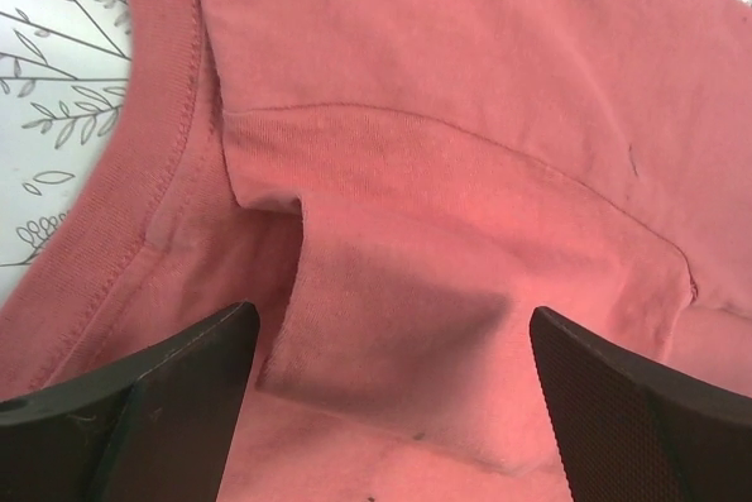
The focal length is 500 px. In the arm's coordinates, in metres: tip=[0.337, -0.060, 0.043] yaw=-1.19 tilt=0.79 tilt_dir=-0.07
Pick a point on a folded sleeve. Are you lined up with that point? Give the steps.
Folded sleeve: pixel (417, 315)
Where the gripper would land, going straight down: (385, 313)
Gap right in the picture ≈ 0.010 m
Gap up in the picture ≈ -0.002 m
Picture right, in the arm's axes = (cos(yaw), sin(yaw)) = (cos(-1.19), sin(-1.19)) = (0.372, -0.928)
Picture up, in the arm's axes = (-sin(yaw), cos(yaw)) = (0.928, 0.372)
Move = gap right · picture right + gap up · picture up = 0.010 · (0.372, -0.928) + (-0.002) · (0.928, 0.372) = (0.002, -0.010) m
New position = tip + move = (0.337, -0.060) + (0.002, -0.010) = (0.339, -0.070) m
Distance to move = √(0.002² + (-0.010)²) = 0.010 m
Lined up (within 0.02 m)? 0.010 < 0.02, so yes
